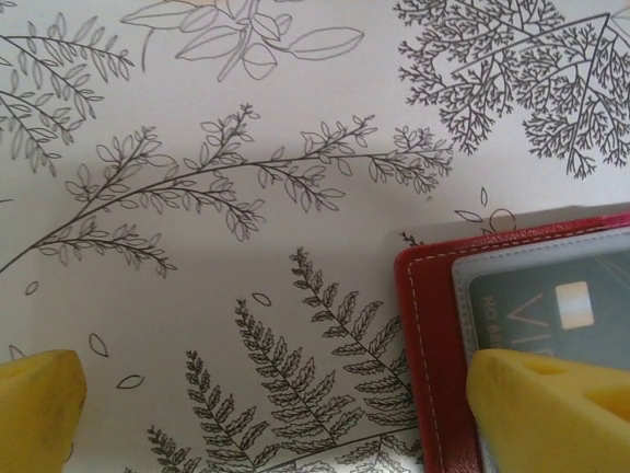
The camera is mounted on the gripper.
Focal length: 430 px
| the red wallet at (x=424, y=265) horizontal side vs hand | Right |
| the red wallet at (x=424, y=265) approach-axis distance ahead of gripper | 2 centimeters |
